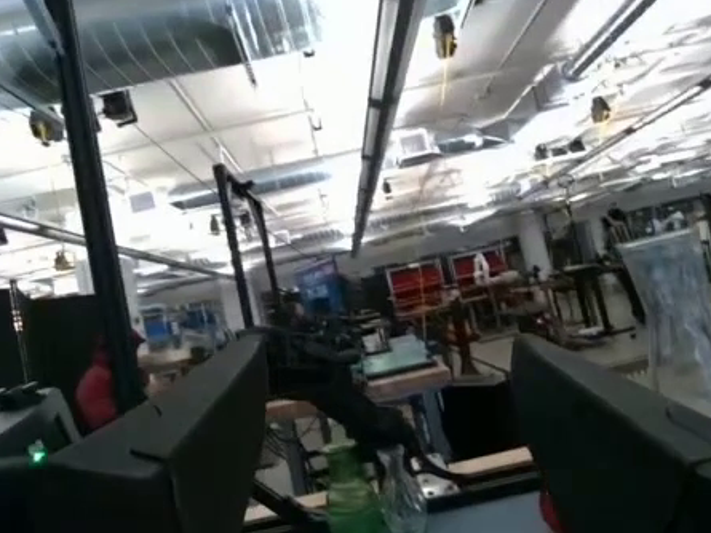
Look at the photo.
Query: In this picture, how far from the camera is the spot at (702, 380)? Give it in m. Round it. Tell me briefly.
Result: Looks like 0.3 metres.
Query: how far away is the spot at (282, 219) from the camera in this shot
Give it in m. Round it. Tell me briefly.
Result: About 5.5 metres.
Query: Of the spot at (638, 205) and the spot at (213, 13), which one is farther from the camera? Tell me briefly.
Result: It would be the spot at (638, 205).
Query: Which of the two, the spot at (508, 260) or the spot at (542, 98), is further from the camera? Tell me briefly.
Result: The spot at (508, 260) lies farther out.
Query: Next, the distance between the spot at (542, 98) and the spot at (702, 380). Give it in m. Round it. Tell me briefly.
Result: I'd say 4.9 metres.
